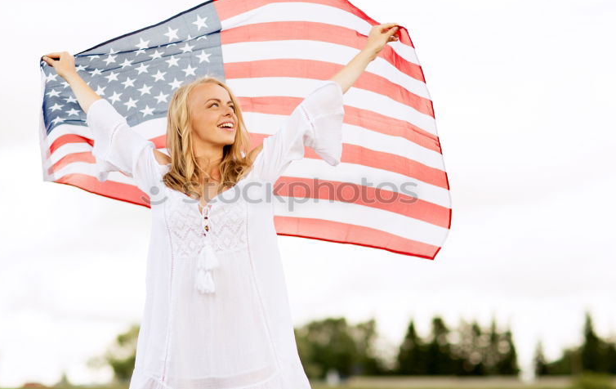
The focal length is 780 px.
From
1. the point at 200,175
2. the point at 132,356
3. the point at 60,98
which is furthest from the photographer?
the point at 132,356

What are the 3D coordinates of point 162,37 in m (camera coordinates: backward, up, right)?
(-5.09, 1.03, -0.95)

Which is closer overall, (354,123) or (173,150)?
(173,150)

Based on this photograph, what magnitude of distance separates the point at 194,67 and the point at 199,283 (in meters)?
2.38

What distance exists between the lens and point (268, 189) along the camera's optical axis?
11.3 feet

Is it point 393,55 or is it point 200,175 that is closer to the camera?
point 200,175

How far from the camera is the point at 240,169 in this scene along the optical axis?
3433 mm

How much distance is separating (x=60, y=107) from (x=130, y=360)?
67.6m

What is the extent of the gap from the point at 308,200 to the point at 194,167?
177 cm

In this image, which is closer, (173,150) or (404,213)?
(173,150)

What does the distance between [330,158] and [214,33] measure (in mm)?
1957

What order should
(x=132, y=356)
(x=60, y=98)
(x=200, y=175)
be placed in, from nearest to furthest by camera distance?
(x=200, y=175), (x=60, y=98), (x=132, y=356)

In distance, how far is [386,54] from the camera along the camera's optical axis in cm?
531

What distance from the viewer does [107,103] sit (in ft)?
12.3

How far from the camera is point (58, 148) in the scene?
5.06 m

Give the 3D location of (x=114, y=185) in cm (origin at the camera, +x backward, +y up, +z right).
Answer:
(-506, 6, -126)

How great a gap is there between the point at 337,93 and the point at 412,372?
7370 cm

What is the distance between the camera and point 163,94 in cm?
511

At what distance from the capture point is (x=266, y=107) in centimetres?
534

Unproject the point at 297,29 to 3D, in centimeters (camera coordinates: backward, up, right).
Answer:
(-529, 111, -7)

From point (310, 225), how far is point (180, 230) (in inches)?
71.6

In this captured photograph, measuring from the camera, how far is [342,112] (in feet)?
11.8

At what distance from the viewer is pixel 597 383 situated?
2952 cm
